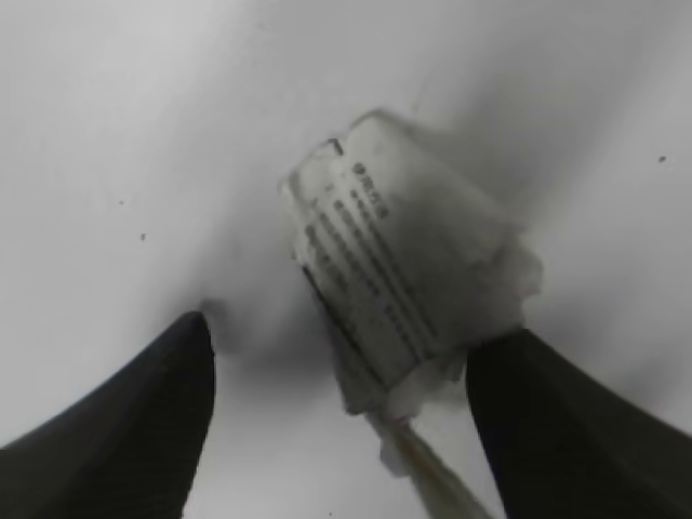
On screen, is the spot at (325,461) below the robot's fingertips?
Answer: Yes
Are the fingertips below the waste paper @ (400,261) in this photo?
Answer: Yes
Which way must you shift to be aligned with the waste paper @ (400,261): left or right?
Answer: Right
